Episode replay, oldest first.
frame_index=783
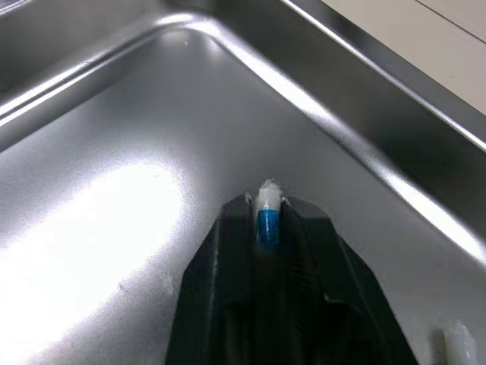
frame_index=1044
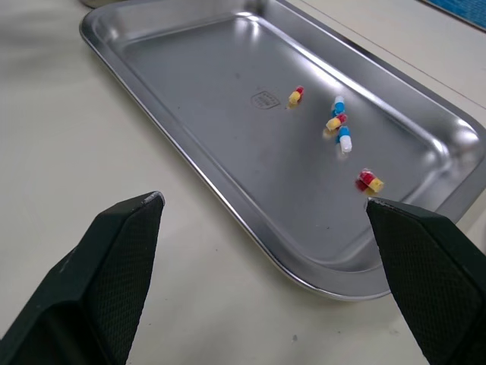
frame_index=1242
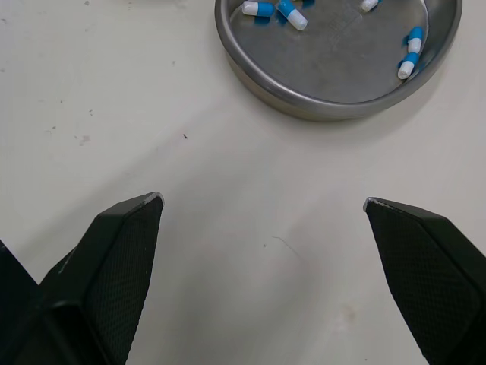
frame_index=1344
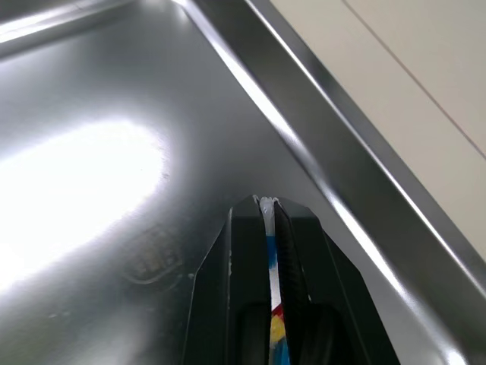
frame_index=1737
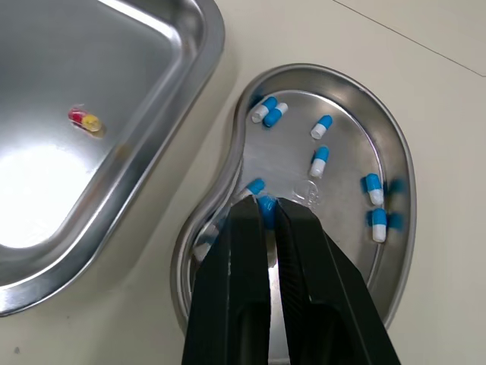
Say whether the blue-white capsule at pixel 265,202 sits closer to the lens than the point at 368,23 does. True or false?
true
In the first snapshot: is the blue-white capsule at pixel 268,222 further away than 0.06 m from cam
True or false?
true
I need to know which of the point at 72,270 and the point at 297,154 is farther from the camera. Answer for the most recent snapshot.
The more distant is the point at 297,154.
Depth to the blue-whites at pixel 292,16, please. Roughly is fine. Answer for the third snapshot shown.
Depth: 0.18 m.
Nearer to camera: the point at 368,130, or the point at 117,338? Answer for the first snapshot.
It's the point at 117,338.
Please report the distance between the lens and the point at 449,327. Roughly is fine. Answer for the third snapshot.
The point at 449,327 sits about 0.06 m away.
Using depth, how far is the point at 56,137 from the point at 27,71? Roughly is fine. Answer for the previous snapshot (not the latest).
Looks like 0.04 m.
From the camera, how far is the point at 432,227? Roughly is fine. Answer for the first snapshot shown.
Looks like 0.11 m.
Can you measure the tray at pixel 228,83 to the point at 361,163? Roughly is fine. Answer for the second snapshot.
Roughly 0.13 m in a straight line.
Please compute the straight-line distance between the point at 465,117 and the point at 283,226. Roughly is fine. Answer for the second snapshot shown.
0.19 m
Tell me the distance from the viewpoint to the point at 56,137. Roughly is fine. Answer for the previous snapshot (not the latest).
It's roughly 0.14 m from the lens.
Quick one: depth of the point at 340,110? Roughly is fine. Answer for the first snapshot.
The camera is 0.13 m from the point at 340,110.
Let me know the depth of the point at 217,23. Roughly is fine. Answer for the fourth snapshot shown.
The point at 217,23 sits about 0.18 m away.
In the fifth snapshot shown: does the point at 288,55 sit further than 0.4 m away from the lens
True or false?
false
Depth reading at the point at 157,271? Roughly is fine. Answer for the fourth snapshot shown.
It's about 0.13 m away.
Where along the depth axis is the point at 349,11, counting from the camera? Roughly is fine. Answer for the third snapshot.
Looks like 0.20 m.
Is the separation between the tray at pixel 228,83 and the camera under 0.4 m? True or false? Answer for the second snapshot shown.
true
